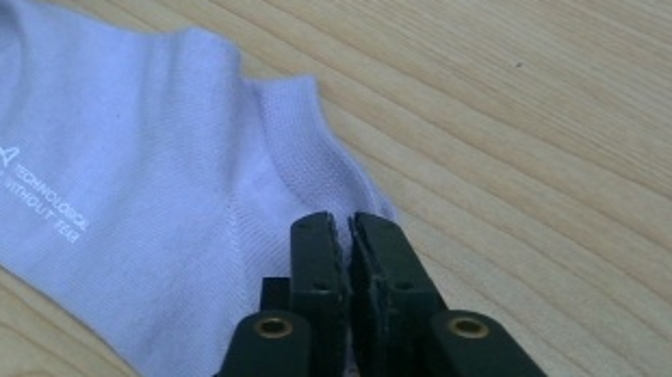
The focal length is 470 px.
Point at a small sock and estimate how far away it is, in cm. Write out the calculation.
Position in the image: (124, 165)
Edge pixels: (23, 279), (215, 35)
Size in pixels = sqrt((215 - 23)**2 + (279 - 35)**2) = 310 px
Physical size ~ 8.2 cm
Depth = focal length * physical size / size in pixels = 470 * 8.2 / 310 = 12.4 cm
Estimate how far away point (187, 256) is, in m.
0.096
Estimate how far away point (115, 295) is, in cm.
11.1
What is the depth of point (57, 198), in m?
0.124
